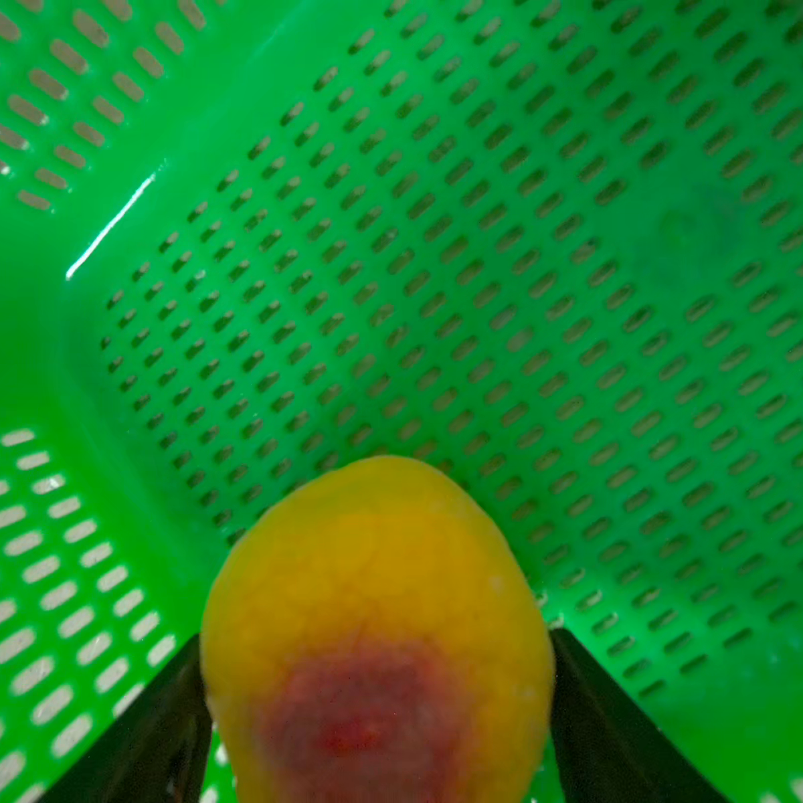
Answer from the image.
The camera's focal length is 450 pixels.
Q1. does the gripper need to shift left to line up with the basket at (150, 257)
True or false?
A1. True.

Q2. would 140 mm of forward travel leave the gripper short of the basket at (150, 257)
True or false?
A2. False.

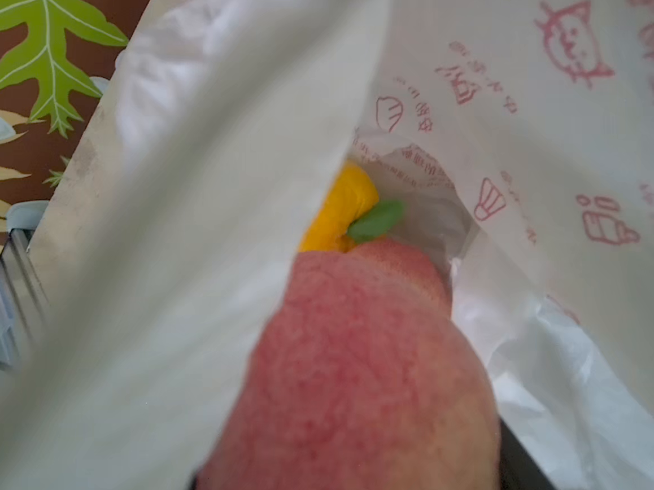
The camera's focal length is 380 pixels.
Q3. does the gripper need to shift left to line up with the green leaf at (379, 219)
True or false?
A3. False.

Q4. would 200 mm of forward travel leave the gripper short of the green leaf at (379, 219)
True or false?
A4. False.

